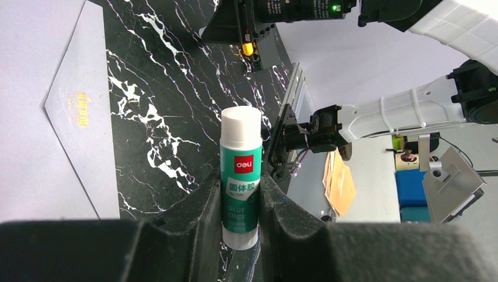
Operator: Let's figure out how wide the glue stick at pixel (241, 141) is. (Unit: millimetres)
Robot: 18 mm.
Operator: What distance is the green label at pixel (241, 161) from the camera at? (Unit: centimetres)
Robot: 11.2 cm.
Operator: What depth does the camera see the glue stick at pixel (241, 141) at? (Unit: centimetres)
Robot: 10.8 cm.
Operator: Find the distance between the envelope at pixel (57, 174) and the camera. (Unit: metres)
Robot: 0.209 m.
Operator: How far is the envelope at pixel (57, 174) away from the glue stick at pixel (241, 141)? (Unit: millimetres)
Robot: 186 mm.
